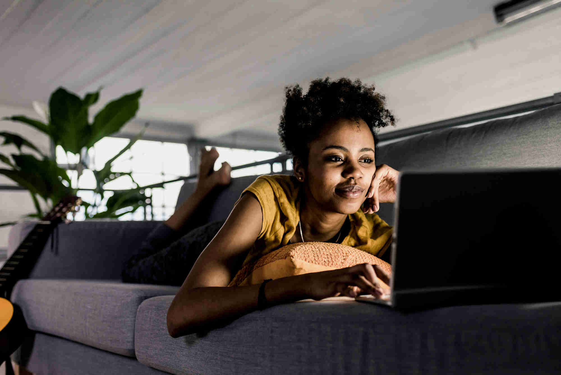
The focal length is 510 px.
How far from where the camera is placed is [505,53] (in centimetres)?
581

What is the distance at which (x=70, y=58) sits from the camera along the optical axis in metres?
6.00

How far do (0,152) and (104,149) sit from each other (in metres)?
1.63

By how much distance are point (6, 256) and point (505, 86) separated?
19.7 feet

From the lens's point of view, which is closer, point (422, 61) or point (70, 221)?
point (70, 221)

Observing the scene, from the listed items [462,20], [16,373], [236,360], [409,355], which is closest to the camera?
[409,355]

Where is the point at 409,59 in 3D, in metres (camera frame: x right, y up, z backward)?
(1.55, 1.53, -6.10)

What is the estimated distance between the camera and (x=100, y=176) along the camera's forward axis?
3184mm

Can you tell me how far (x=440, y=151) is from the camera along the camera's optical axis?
1.30 metres

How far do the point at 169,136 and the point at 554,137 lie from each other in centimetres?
868

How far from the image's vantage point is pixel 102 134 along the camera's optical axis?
10.2ft

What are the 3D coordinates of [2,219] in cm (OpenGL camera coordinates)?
(-407, -47, -742)

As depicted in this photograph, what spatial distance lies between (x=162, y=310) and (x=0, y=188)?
311 centimetres

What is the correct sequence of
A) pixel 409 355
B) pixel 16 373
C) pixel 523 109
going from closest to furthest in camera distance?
pixel 409 355 → pixel 523 109 → pixel 16 373

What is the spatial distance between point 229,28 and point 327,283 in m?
4.99

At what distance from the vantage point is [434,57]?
19.7 ft

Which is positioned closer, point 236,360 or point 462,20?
point 236,360

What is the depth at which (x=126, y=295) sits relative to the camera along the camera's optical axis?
4.47 ft

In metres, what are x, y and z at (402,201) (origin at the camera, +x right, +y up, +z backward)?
(0.13, -0.02, -0.56)

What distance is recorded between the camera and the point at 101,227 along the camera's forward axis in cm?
219

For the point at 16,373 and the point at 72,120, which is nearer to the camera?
the point at 16,373

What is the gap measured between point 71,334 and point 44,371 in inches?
11.5

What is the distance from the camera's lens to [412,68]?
21.0ft
